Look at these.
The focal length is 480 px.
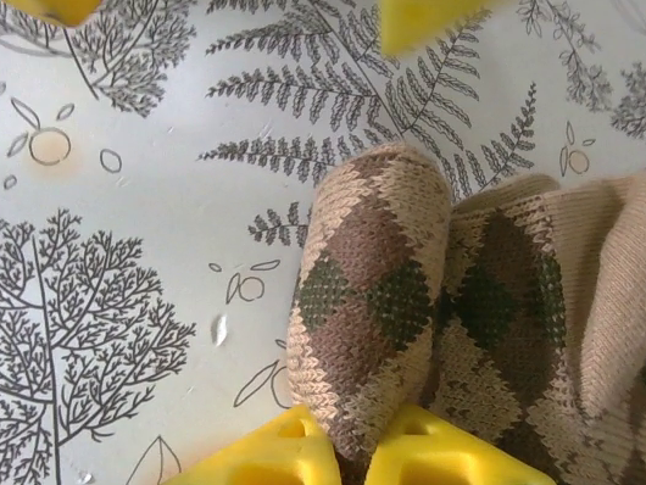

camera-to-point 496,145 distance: 0.14 m
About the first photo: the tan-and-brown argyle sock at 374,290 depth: 0.08 m
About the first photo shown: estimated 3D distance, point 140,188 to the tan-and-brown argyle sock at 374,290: 0.07 m
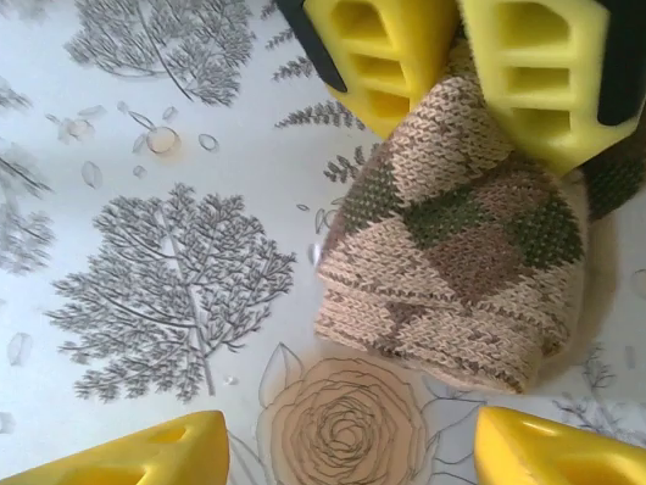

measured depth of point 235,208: 0.14 m
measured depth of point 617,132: 0.08 m
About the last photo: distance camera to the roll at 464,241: 0.09 m
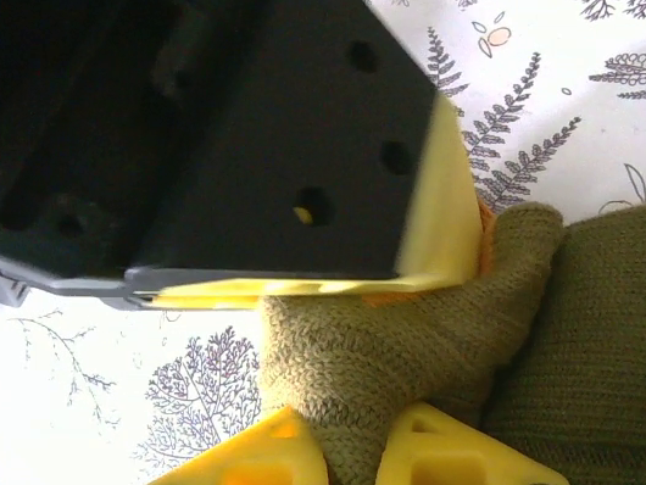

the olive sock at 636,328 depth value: 0.08 m
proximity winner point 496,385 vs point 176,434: point 496,385
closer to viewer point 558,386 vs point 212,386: point 558,386
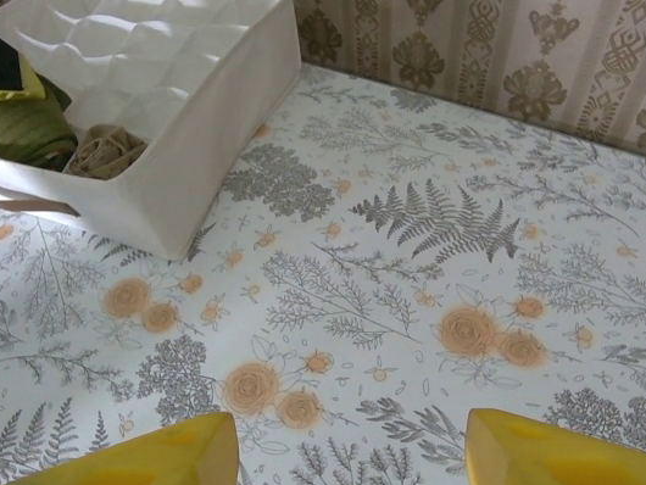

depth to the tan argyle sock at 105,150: 0.40 m
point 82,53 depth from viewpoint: 0.55 m
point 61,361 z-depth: 0.39 m
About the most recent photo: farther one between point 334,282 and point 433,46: point 433,46
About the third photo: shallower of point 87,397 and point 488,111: point 488,111
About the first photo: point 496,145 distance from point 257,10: 0.08 m
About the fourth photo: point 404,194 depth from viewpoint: 0.47 m
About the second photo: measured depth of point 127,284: 0.13 m
